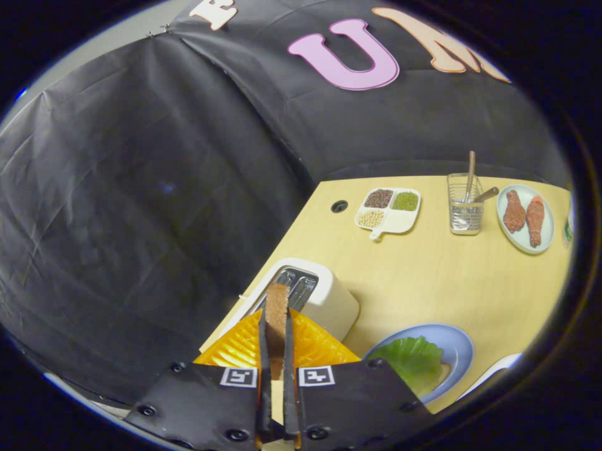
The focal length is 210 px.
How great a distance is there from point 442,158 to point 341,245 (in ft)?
1.648

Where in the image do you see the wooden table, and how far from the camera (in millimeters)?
[436,276], 315 millimeters

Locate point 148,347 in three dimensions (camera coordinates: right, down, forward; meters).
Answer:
(-0.538, 0.513, 0.455)

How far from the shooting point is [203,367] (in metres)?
0.056

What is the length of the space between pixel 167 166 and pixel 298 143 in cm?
51.2

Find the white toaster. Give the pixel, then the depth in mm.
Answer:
(327, 301), 243 mm

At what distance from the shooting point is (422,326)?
0.234 meters

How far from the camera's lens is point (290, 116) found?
693 mm

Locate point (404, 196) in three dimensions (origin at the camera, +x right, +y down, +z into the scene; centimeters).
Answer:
(27.6, -8.8, 49.1)

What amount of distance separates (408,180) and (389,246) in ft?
0.893

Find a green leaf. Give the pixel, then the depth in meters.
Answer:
[411,357], 0.211 meters

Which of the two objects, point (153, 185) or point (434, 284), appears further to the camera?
point (153, 185)

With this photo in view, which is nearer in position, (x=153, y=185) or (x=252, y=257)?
(x=153, y=185)

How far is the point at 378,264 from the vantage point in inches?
15.95

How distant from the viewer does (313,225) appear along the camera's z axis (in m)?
0.623

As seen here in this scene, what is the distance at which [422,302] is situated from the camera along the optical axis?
0.293 m

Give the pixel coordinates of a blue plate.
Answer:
(452, 341)

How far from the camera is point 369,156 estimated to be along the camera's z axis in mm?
702

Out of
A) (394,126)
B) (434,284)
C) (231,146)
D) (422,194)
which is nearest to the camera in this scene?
(434,284)

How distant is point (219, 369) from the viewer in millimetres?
57

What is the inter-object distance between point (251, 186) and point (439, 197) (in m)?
0.633
